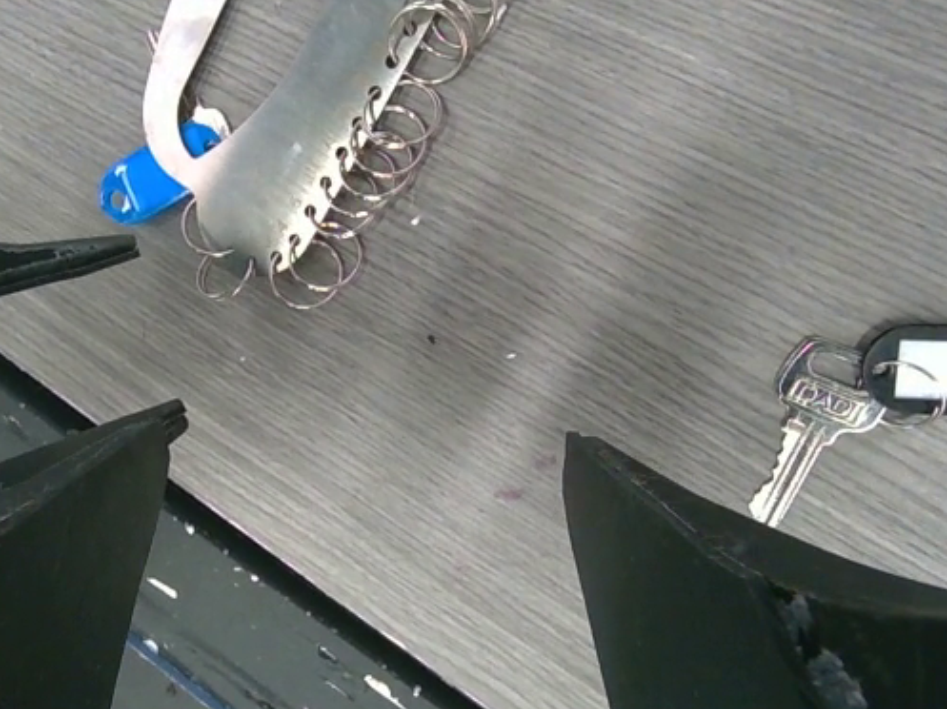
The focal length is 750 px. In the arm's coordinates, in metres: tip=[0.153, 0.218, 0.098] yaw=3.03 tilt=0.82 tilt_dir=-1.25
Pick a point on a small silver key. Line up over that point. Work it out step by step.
Small silver key: at (826, 408)
Where the gripper would land: (478, 383)
Gap right in the image ≈ 0.091 m
Gap up in the image ≈ 0.001 m
Image right, in the arm's axes = (cos(yaw), sin(yaw)) = (cos(3.03), sin(3.03)) = (-0.994, 0.111)
Image up, in the arm's axes = (-sin(yaw), cos(yaw)) = (-0.111, -0.994)
Move = gap right × image right + gap up × image up = 0.091 × (-0.994, 0.111) + 0.001 × (-0.111, -0.994) = (-0.091, 0.009) m
New position = tip + move = (0.153, 0.218) + (-0.091, 0.009) = (0.062, 0.227) m
Length of the move = √((-0.091)² + 0.009²) = 0.091 m
Lined up before moving (within 0.02 m)? 0.091 ≥ 0.02, so no
